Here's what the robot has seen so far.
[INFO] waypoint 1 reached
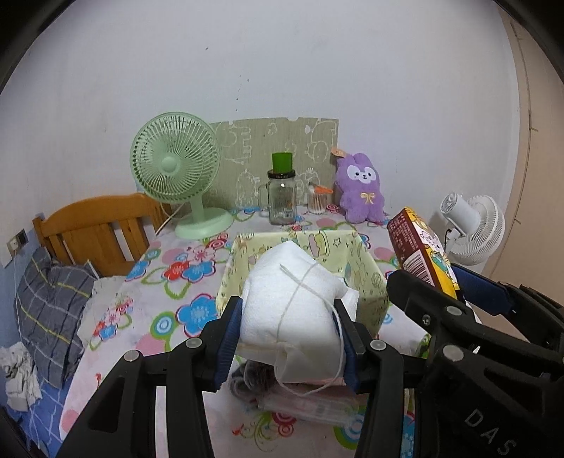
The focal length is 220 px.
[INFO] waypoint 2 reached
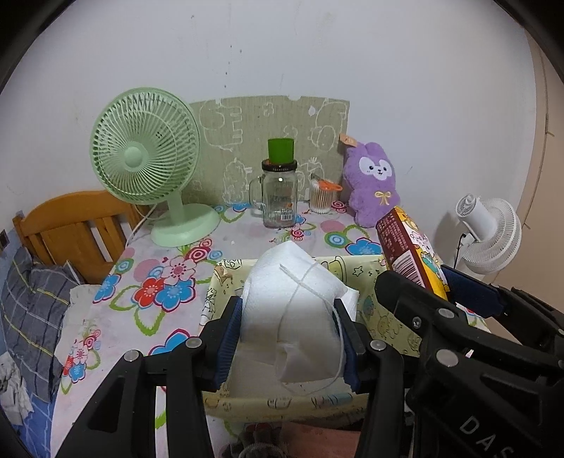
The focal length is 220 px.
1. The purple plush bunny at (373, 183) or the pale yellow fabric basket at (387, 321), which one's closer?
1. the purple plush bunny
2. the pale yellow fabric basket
2. the pale yellow fabric basket
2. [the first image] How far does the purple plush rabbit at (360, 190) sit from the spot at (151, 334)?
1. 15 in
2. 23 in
2. 23 in
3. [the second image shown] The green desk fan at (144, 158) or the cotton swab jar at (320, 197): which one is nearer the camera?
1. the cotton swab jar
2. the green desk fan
2. the green desk fan
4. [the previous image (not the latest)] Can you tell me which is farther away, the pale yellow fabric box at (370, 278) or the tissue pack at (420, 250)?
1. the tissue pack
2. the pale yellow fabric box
2. the pale yellow fabric box
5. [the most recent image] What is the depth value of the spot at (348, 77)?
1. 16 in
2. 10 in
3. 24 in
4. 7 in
1. 16 in
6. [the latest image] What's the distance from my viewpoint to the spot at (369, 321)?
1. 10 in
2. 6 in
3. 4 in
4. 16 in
1. 10 in
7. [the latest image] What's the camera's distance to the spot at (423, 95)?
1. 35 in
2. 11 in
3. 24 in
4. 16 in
4. 16 in
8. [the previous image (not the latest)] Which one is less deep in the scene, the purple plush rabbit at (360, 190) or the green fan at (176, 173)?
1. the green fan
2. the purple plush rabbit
1. the green fan
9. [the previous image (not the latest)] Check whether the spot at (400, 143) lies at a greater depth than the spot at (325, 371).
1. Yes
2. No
1. Yes
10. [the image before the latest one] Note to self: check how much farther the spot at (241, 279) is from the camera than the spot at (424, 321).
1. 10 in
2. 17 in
1. 10 in
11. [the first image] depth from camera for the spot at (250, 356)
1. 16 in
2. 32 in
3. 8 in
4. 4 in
4. 4 in
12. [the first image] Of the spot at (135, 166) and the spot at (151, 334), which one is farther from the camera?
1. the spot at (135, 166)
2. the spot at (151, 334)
1. the spot at (135, 166)
